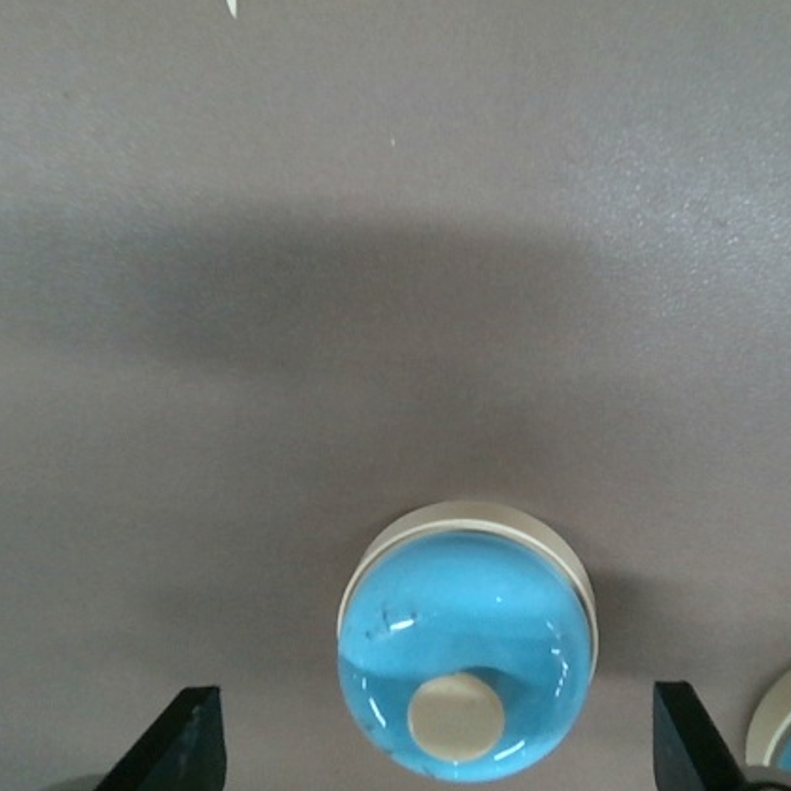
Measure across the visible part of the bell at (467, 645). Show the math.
Actual size ≈ 6.2 cm
Opposite edges: (467, 501), (467, 782)
Size in pixels = 782 - 501 = 281 px
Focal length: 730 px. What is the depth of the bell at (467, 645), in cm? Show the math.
Distance from the camera = focal length × actual size / size in pixels = 730 × 6.2 / 281 = 16.1 cm
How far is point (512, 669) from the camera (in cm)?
15.1
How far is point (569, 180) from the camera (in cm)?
16.2
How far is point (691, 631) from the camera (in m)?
0.185
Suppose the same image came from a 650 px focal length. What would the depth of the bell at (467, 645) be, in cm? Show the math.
Distance from the camera = focal length × actual size / size in pixels = 650 × 6.2 / 281 = 14.3 cm
